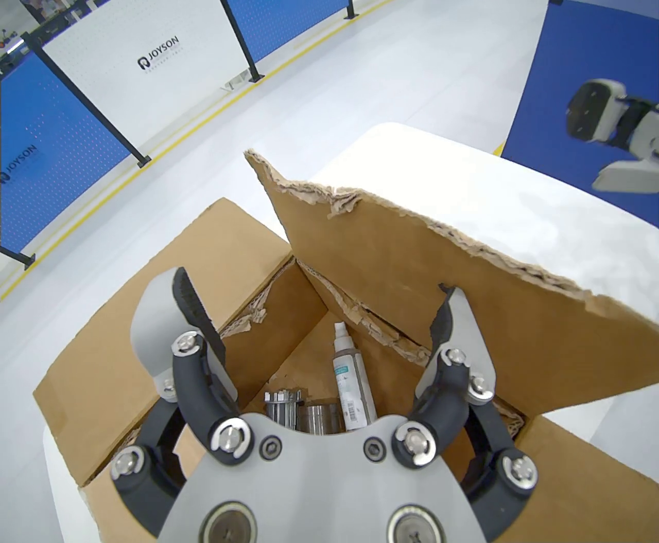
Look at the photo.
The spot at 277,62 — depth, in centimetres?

247.0 cm

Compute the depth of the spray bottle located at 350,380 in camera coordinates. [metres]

0.294 m

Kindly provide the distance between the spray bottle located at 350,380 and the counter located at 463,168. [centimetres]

43.7 cm

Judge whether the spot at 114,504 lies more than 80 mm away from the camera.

yes

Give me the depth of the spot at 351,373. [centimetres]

29.7 cm

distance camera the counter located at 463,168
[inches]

18.1 in

